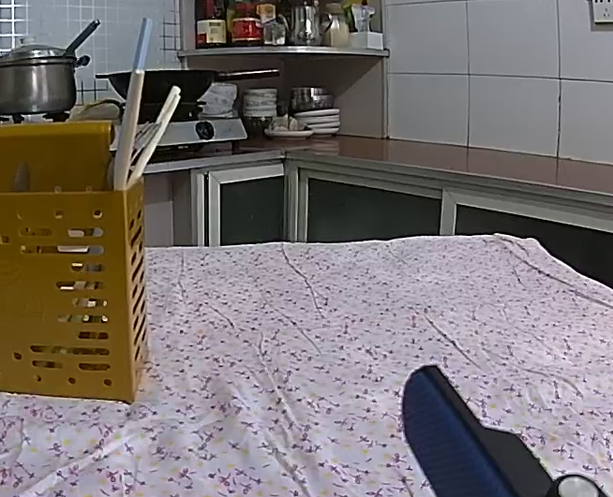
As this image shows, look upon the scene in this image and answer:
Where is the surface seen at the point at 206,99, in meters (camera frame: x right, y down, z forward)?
(-0.311, -0.475, 1.782)

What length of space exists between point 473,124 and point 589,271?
849mm

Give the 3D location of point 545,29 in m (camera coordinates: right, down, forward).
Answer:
(0.770, -0.642, 1.588)

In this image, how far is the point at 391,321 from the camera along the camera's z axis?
463 mm

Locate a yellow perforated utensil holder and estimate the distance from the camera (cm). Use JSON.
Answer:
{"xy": [25, 295], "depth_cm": 31.0}

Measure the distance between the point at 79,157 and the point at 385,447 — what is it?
0.271 m

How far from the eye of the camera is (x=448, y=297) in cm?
52.4

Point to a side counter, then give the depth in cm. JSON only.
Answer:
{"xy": [503, 173], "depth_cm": 128.1}

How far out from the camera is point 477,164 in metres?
1.435

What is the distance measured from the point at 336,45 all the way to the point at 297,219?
67.2 cm

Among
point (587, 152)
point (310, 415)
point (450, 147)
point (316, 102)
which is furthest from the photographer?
point (316, 102)

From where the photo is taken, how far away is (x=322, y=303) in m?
0.503

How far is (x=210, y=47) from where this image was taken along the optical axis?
75.35 inches

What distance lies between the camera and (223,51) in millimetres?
1880

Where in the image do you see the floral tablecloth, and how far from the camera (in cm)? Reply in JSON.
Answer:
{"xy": [269, 388], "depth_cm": 35.8}

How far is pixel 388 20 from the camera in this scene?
6.437ft

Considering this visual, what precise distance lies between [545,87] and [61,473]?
5.709 ft

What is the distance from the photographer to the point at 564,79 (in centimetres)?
158.8

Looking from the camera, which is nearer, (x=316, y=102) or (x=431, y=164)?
(x=431, y=164)

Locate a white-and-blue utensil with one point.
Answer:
(131, 110)

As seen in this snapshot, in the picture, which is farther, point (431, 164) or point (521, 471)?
point (431, 164)
